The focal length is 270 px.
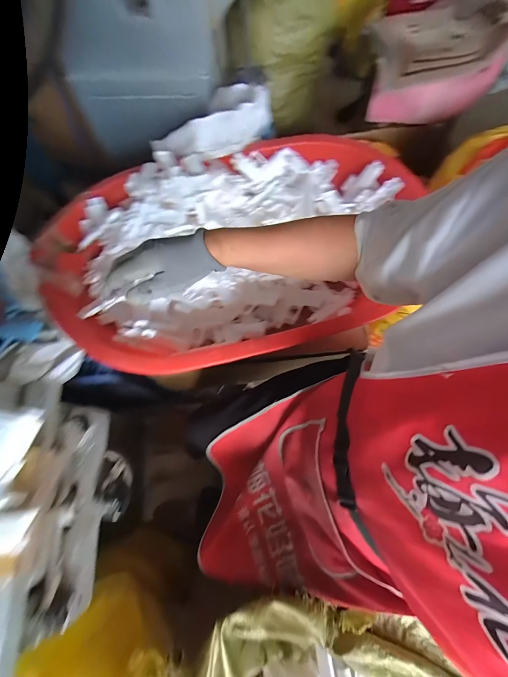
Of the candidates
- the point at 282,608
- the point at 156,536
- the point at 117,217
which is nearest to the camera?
the point at 282,608

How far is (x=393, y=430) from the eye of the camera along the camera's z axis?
0.23 meters

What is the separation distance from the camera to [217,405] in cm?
109.2

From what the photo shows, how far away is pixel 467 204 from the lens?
0.635ft

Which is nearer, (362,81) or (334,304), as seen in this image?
(334,304)

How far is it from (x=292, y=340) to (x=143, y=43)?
946 millimetres

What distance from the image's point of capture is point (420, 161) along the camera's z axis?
1185 mm

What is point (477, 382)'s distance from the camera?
0.575ft

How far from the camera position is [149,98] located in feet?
2.82

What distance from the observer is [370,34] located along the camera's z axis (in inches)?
36.90

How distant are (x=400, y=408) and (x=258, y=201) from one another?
71.8 centimetres

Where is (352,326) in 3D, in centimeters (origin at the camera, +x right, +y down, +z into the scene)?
(21.5, -2.7, 59.6)

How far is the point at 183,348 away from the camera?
2.206ft

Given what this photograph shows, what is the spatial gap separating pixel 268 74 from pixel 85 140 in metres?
0.74

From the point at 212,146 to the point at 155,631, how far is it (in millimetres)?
1104

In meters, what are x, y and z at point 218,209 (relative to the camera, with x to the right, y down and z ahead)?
(-0.098, -0.353, 0.739)

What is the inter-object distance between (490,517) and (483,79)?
1.29 meters

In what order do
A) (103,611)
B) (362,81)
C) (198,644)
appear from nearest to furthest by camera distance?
(103,611) < (198,644) < (362,81)

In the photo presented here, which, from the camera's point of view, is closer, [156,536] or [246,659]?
[246,659]

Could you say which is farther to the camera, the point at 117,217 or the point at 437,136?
the point at 437,136

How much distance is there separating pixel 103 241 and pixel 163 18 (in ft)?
2.04

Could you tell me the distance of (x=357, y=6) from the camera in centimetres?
115.2

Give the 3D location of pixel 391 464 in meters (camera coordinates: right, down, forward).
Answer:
(0.119, 0.109, 0.235)
